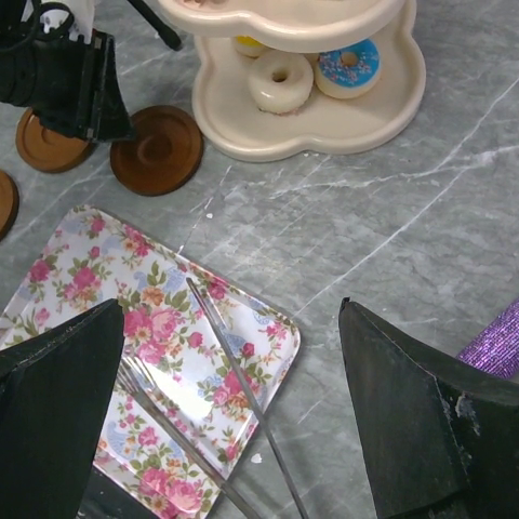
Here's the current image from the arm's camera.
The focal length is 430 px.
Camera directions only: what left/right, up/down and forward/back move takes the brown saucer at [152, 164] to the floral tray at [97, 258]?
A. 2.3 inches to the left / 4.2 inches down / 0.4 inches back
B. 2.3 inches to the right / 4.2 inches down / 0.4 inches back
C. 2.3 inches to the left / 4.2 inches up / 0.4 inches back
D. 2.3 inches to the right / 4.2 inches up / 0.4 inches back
A
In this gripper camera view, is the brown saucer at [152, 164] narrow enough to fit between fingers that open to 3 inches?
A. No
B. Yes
A
